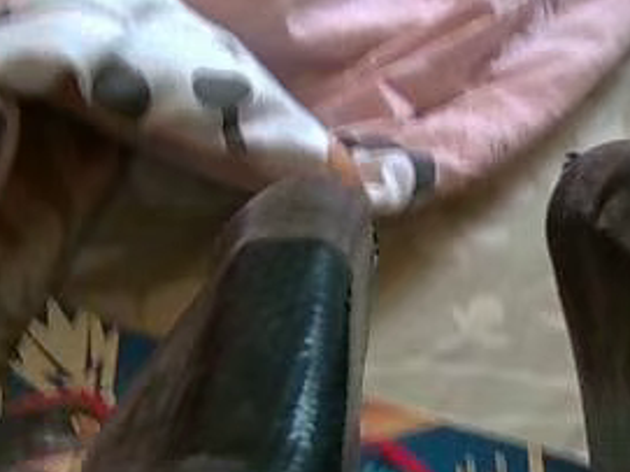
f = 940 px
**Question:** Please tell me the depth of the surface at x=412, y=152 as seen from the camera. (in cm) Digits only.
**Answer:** 35.1

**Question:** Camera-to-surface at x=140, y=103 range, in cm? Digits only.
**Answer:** 29.9

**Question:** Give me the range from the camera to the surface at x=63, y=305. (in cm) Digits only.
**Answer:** 35.3

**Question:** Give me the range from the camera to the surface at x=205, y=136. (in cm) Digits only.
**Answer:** 30.7

